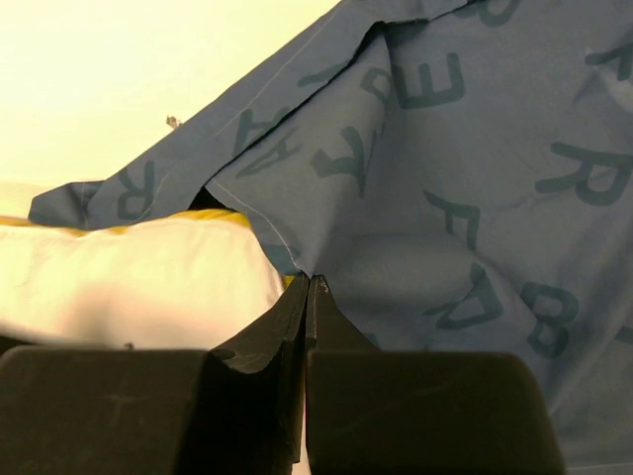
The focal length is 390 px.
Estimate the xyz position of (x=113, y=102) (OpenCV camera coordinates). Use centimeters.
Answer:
(-21.7, -13.5, 39.4)

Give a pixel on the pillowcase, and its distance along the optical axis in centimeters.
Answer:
[495, 148], 30.4 centimeters

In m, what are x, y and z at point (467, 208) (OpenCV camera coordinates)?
(0.108, -0.020, 0.294)

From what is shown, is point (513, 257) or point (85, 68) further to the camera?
point (85, 68)

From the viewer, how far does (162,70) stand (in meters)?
0.39

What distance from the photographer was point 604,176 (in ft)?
0.93

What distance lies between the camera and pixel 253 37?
14.57 inches

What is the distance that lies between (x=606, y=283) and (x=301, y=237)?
0.727ft

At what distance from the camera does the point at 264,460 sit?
0.203 feet

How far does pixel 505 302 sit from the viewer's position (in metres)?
0.26

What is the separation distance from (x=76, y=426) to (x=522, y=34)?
1.246 ft

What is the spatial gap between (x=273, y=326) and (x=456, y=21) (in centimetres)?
32.9

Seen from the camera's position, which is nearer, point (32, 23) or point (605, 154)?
point (605, 154)

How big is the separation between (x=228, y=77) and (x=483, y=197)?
25.7cm

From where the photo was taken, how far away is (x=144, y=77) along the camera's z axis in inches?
15.32

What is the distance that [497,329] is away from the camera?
26.1 centimetres

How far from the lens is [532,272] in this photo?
277mm

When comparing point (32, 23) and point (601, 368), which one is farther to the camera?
point (32, 23)
